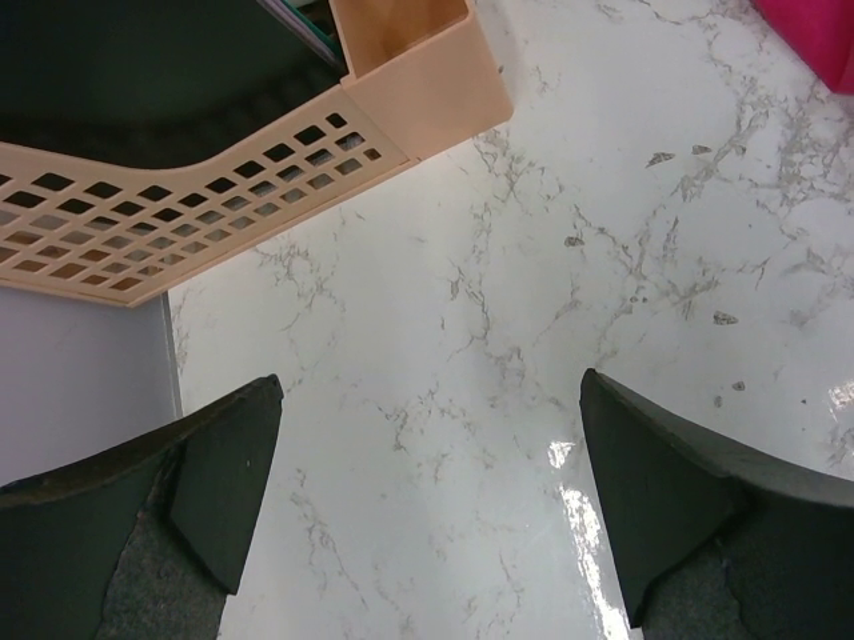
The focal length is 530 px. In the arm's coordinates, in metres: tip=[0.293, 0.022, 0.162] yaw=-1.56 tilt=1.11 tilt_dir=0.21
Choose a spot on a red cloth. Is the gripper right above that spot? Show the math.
Red cloth: pixel (817, 27)
Spot straight below the gripper: (536, 404)
Gap right in the image: about 0.149 m
Gap up in the image: about 0.178 m
Image right, in the arm's axes = (cos(yaw), sin(yaw)) = (cos(-1.56), sin(-1.56)) = (0.011, -1.000)
Image up, in the arm's axes = (-sin(yaw), cos(yaw)) = (1.000, 0.011)
Move = gap right * image right + gap up * image up = 0.149 * (0.011, -1.000) + 0.178 * (1.000, 0.011) = (0.180, -0.147) m
Target = tip + move = (0.293, 0.022) + (0.180, -0.147) = (0.473, -0.125) m
Distance to move = sqrt(0.180^2 + (-0.147)^2) = 0.232 m
Lined up (within 0.02 m)? 0.232 >= 0.02, so no
